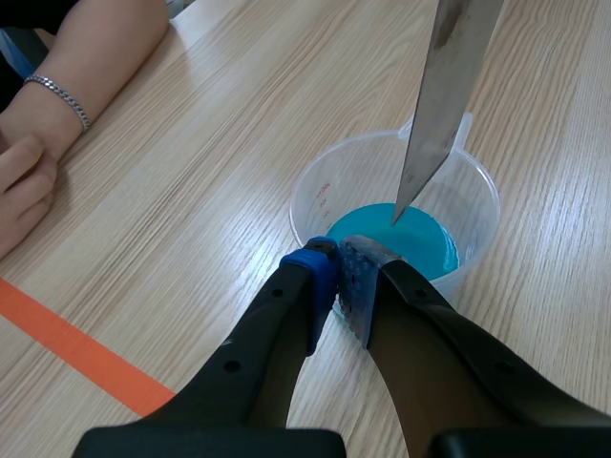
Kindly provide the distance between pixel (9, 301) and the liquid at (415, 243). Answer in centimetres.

29.6 centimetres

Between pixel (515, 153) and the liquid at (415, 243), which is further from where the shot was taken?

pixel (515, 153)

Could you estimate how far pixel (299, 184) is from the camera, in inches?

7.4 inches

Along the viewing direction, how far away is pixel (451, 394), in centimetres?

7.3 centimetres

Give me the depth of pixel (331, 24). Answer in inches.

16.8 inches

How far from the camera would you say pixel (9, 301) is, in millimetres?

278 millimetres

